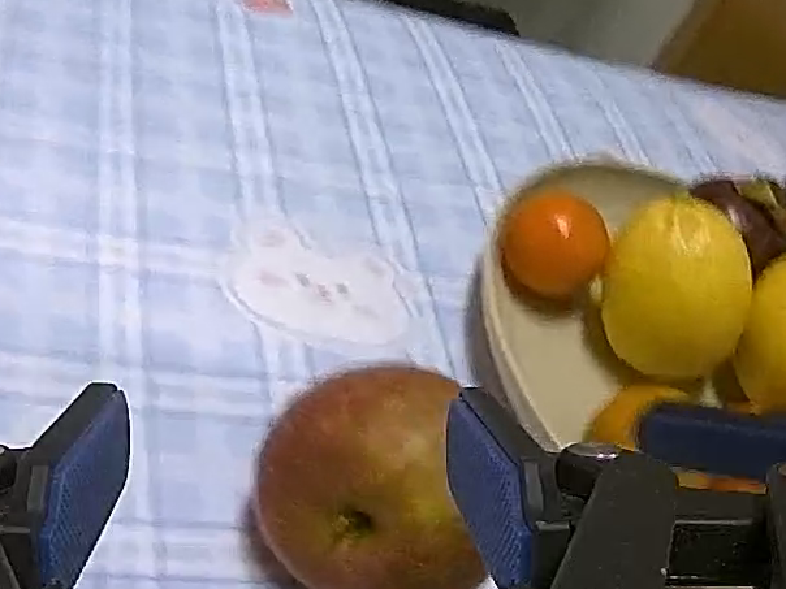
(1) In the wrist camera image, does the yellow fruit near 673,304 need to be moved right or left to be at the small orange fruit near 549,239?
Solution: left
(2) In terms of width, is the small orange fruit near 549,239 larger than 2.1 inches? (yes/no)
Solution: no
